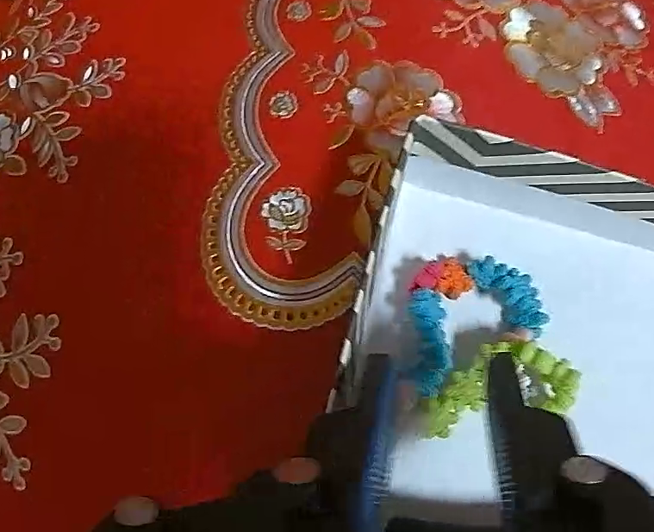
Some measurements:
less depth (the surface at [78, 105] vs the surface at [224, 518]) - the surface at [224, 518]
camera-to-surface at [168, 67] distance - 194 mm
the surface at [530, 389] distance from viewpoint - 147 mm
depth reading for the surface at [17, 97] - 186 mm
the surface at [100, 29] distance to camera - 199 mm
